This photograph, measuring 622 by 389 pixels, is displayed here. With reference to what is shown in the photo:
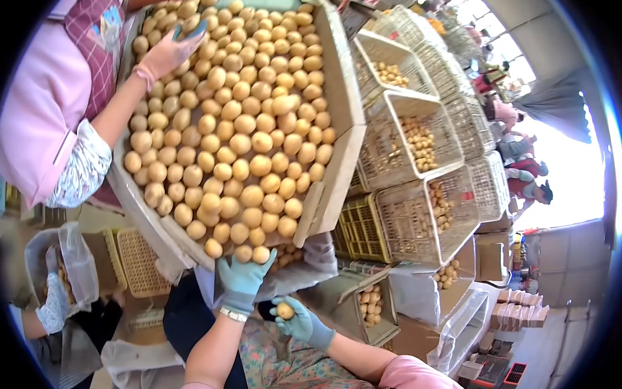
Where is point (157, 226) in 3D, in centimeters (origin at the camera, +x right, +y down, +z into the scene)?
(-29.8, 6.1, 31.4)

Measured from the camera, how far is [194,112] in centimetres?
39.6

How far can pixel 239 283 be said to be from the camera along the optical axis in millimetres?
412

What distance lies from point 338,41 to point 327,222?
0.470 m

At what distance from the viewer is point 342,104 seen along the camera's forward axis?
1.594 feet

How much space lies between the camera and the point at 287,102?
0.432 metres

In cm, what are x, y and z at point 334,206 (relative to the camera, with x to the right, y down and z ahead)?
(5.1, 2.7, 44.9)

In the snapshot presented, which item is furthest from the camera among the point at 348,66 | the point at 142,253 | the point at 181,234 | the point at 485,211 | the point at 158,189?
the point at 485,211

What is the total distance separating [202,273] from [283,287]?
260 mm

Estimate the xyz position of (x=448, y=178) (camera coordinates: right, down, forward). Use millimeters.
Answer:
(804, -98, 997)

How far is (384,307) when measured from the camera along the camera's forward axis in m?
0.830

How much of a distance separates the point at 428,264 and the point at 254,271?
2.139 feet

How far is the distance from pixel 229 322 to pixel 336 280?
58.6cm

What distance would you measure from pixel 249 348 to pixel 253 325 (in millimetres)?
131

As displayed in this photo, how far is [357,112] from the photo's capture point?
1.545ft

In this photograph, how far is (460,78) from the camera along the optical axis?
0.822 m

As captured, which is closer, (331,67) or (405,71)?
(331,67)

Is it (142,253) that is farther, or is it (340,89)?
(142,253)

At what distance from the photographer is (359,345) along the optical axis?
38.1 centimetres

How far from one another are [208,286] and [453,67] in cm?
155.9

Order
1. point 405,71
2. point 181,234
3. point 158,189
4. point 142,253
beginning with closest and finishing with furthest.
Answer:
point 158,189 → point 181,234 → point 142,253 → point 405,71

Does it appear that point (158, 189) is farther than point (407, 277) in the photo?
No

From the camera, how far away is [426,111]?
0.990 m
